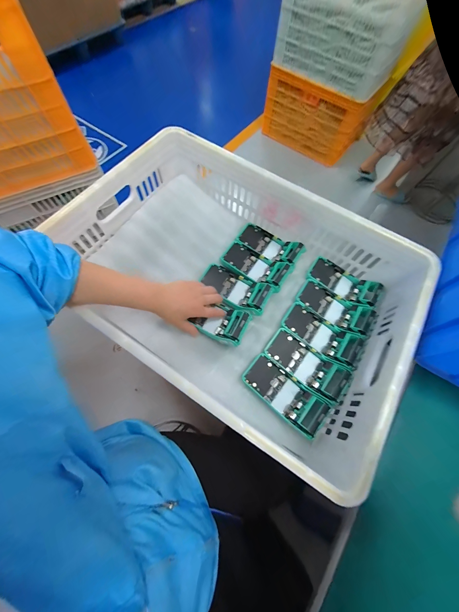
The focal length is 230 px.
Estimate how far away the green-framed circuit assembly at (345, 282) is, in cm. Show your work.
Edges: (310, 269), (378, 300)
True size: about 18.0 cm
Size in pixels = sqrt((378 - 310)^2 + (300 - 269)^2) = 75 px
Depth = focal length * true size / size in pixels = 230 * 18.0 / 75 = 55.2 cm
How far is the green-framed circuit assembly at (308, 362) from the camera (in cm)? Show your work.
Edges: (268, 343), (346, 388)
True size: about 18.7 cm
Size in pixels = sqrt((346 - 268)^2 + (388 - 343)^2) = 90 px
Depth = focal length * true size / size in pixels = 230 * 18.7 / 90 = 47.8 cm
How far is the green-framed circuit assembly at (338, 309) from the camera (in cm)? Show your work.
Edges: (298, 294), (371, 325)
True size: about 18.4 cm
Size in pixels = sqrt((371 - 298)^2 + (325 - 294)^2) = 79 px
Depth = focal length * true size / size in pixels = 230 * 18.4 / 79 = 53.6 cm
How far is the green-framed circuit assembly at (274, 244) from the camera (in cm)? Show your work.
Edges: (239, 234), (298, 257)
True size: about 16.3 cm
Size in pixels = sqrt((298 - 239)^2 + (257 - 234)^2) = 63 px
Depth = focal length * true size / size in pixels = 230 * 16.3 / 63 = 59.5 cm
